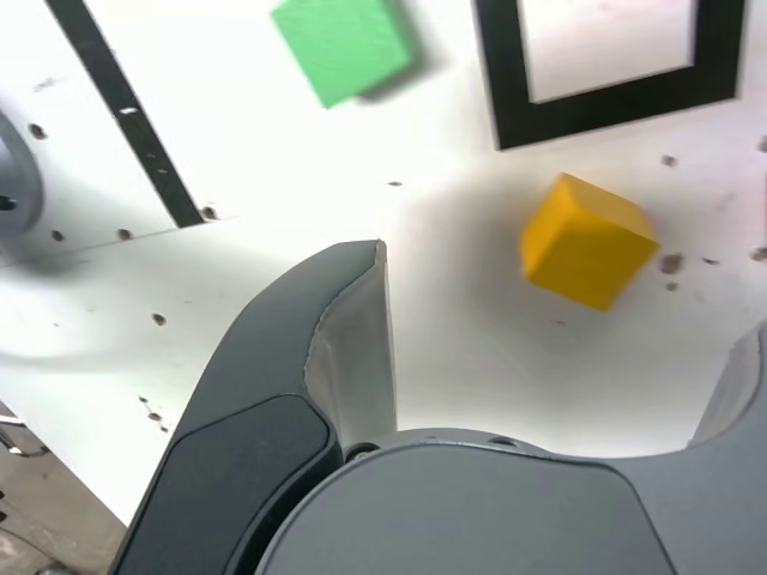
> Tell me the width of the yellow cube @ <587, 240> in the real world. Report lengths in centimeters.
5.2 cm.
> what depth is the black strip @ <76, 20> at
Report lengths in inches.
8.7 in.
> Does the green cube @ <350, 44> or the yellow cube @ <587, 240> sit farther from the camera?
The yellow cube.
